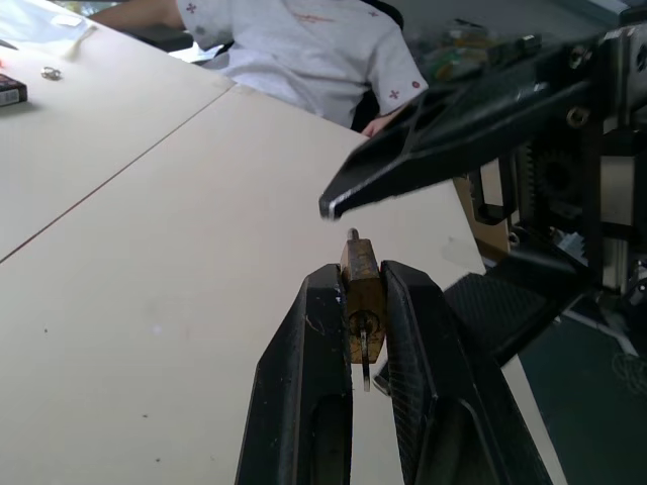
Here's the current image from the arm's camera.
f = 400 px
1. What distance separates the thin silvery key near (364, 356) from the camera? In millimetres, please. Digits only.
100
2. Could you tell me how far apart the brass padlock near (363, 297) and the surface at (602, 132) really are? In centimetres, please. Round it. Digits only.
7
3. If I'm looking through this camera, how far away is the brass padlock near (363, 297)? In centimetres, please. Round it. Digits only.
9
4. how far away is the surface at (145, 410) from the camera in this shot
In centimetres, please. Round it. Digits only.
20
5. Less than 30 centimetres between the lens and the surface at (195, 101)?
No
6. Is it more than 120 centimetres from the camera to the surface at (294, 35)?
No
